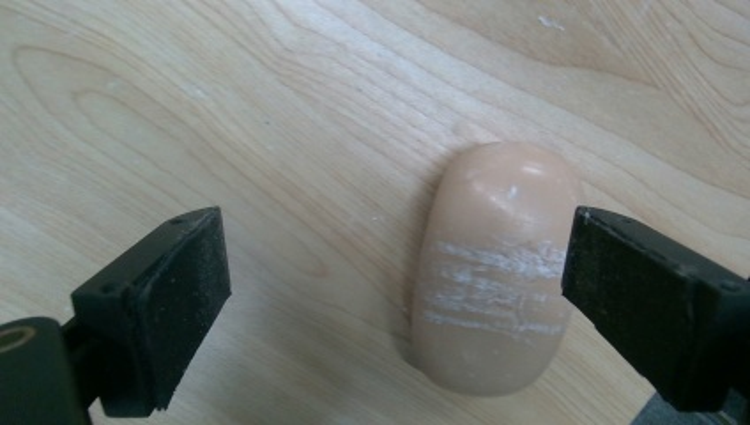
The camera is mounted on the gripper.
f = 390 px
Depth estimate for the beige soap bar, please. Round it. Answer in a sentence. From where the picture was taken, the beige soap bar is about 13 cm away.
